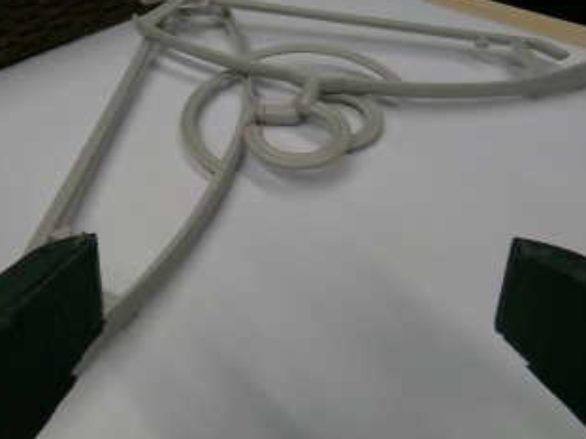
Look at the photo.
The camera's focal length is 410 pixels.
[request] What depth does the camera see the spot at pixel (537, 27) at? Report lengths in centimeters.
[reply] 42.6
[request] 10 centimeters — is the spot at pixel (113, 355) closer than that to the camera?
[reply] nope
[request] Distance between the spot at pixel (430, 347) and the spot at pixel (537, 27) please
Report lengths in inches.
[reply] 15.4
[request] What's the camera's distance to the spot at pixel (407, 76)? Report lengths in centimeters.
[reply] 32.6
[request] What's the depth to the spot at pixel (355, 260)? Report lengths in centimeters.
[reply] 21.1
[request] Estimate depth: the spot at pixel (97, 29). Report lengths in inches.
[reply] 14.3
